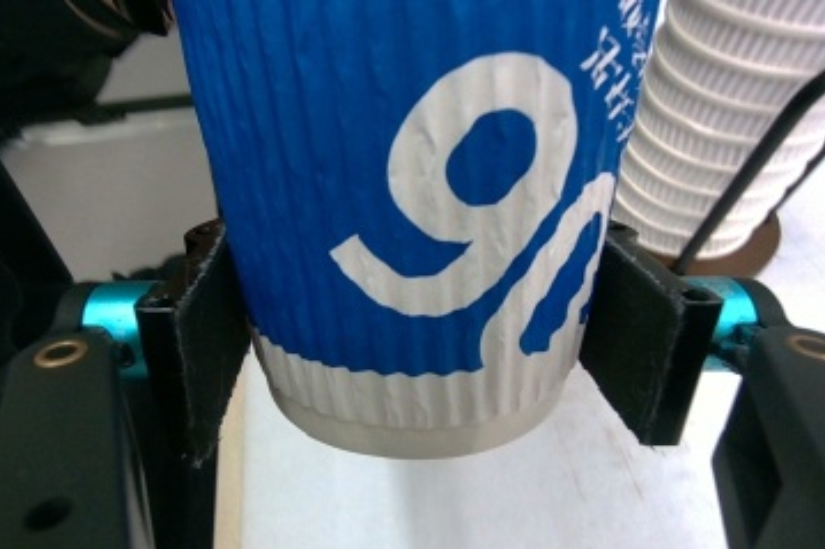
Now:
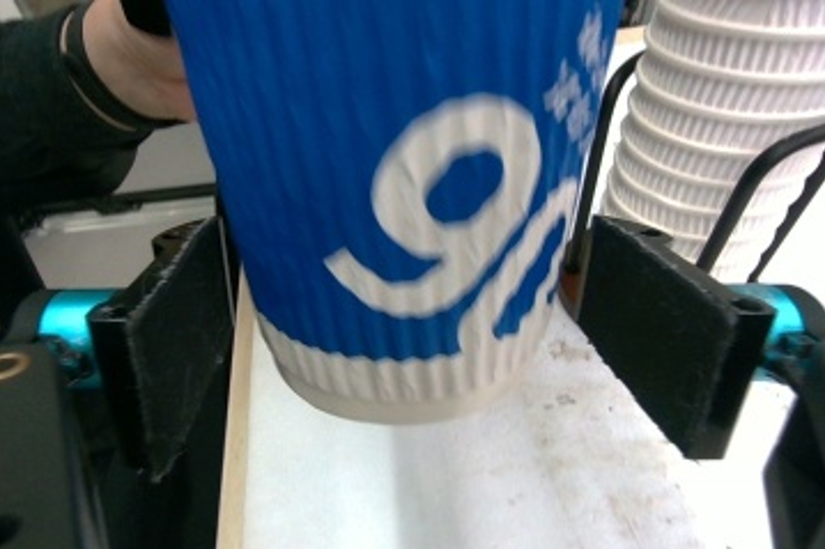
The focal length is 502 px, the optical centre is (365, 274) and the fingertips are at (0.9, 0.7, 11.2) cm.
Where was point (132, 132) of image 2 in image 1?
[116, 37]
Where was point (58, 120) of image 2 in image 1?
[35, 24]
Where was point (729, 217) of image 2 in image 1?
[755, 162]
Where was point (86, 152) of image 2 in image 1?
[65, 59]
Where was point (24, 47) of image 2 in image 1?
out of view
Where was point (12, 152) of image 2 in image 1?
out of view
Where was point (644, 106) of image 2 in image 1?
[669, 52]
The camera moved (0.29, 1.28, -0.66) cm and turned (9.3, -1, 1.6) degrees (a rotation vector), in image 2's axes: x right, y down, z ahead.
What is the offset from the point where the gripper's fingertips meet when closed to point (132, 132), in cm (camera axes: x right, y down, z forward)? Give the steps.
In image 1: (116, 37)
Lens distortion: small
With the camera's turn undone = (116, 37) rotated by (-9.3, 1, -1.6) degrees = (136, 138)
Shift in y = 138 − 132 = 6 px, too small to triangulate
Depth ≈ 24.7 cm
Right of the camera ≈ -11.6 cm
Down from the camera ≈ -7.1 cm
Offset = (right, down, depth) − fingertips = (-11.6, -7.1, 24.7) − (0.9, 0.7, 11.2) = (-12.5, -7.8, 13.5) cm
Is that point where the fingertips would close? no
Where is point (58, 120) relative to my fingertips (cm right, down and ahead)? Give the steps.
In image 1: (35, 24)
Lens distortion: small
With the camera's turn undone = (35, 24) rotated by (-9.3, 1, -1.6) degrees = (62, 129)
Shift in y = 129 − 120 = 9 px, too small to triangulate
Depth ≈ 24.6 cm
Right of the camera ≈ -15.2 cm
Down from the camera ≈ -7.7 cm
Offset = (right, down, depth) − fingertips = (-15.2, -7.7, 24.6) − (0.9, 0.7, 11.2) = (-16.1, -8.4, 13.4) cm
Is that point where the fingertips would close? no
